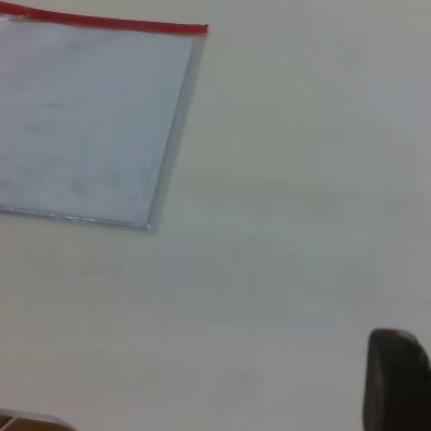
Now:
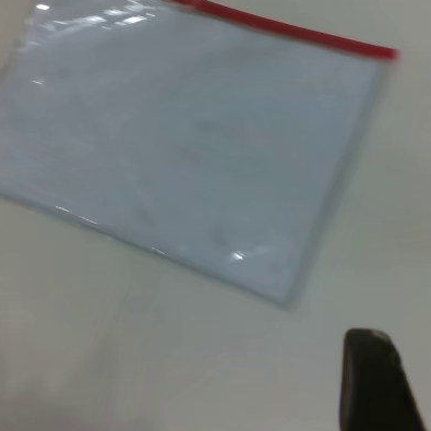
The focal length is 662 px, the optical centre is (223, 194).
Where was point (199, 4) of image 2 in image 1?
[31, 13]
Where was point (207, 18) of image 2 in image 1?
[41, 23]
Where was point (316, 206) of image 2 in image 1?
[161, 152]
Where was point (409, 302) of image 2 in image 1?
[248, 208]
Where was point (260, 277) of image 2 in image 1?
[122, 215]
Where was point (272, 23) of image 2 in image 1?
[98, 20]
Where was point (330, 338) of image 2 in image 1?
[189, 249]
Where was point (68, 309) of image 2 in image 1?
out of view
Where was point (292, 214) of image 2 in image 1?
[142, 161]
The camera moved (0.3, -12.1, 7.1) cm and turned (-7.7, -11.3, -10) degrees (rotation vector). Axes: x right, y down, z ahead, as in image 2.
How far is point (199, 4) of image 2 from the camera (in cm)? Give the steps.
Same point in image 1: (31, 13)
Lens distortion: small
With the camera's turn undone = (31, 13) rotated by (7.7, 11.3, 10) degrees = (202, -99)
Parallax in y = -99 - 4 = -103 px
Pixels from centre = -99 - 194 = -293 px
Depth = (focal length * move down - pixels from centre * move ahead) / parallax = (662 * (-12.1) - (-293) * 7.1) / (-103) = (-8010.2 - (-2080.3)) / (-103) = -5929.9 / (-103) = 57.6 cm
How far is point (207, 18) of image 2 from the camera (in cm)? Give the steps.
Same point in image 1: (41, 23)
Lens distortion: small
With the camera's turn undone = (41, 23) rotated by (7.7, 11.3, 10) degrees = (211, -88)
Parallax in y = -88 - 18 = -106 px
Pixels from centre = -88 - 194 = -282 px
Depth = (focal length * move down - pixels from centre * move ahead) / parallax = (662 * (-12.1) - (-282) * 7.1) / (-106) = (-8010.2 - (-2002.2)) / (-106) = -6008 / (-106) = 56.7 cm
